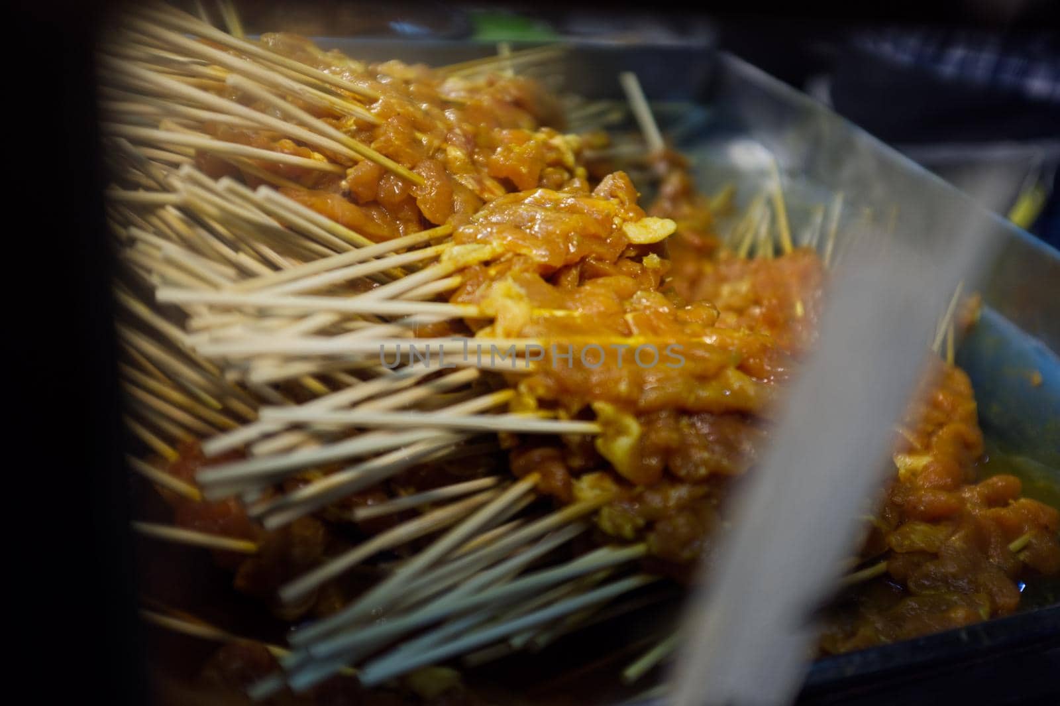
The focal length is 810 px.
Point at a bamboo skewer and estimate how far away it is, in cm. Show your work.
Pixel: (195, 537)
Edges: (132, 527), (257, 549)
Apparent span = √((257 − 132)² + (549 − 527)²) = 127 px
Real span ≈ 5.5 cm
Depth = focal length × real span ÷ apparent span = 810 × 5.5 ÷ 127 = 35.1 cm
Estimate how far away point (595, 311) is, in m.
0.400
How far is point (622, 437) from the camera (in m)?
0.373
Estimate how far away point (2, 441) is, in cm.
23.0
